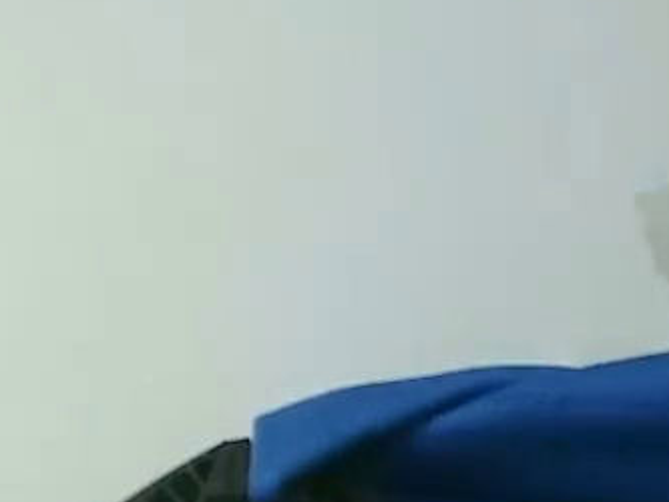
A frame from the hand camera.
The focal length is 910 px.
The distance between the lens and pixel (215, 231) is 51.2cm.
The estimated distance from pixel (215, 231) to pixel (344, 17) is 13.8cm.
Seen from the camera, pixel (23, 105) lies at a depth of 53.5cm.
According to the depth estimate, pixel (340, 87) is 50.5cm from the camera.
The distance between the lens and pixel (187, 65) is 51.9cm.
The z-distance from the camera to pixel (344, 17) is 50.7cm.
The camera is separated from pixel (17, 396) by 52.9cm.
